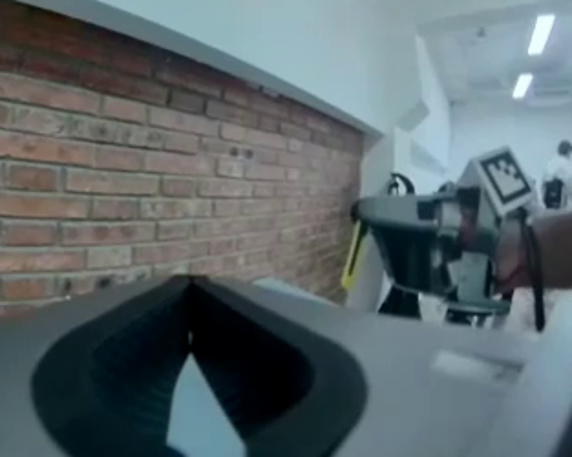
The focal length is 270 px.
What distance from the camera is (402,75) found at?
1532mm

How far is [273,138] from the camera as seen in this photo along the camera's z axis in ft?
3.119

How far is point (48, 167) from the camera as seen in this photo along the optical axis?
38.6cm

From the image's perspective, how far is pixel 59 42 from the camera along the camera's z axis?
32.5 cm

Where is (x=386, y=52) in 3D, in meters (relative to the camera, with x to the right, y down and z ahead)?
(0.698, -1.025, 1.559)

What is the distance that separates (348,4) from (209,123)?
3.203ft

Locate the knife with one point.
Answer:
(349, 258)

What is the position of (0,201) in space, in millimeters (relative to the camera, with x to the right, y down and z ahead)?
(-494, -10, 328)

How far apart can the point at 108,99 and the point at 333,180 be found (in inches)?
44.61

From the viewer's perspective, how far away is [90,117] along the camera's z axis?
16.88 inches

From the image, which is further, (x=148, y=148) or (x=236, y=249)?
(x=236, y=249)

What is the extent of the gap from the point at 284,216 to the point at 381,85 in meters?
0.997

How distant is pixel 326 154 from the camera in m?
1.309

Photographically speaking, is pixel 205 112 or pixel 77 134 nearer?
pixel 77 134

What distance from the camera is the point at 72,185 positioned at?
436 mm

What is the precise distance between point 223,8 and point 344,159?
109.4 centimetres

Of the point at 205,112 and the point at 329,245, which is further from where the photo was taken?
the point at 329,245

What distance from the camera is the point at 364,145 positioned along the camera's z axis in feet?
5.555
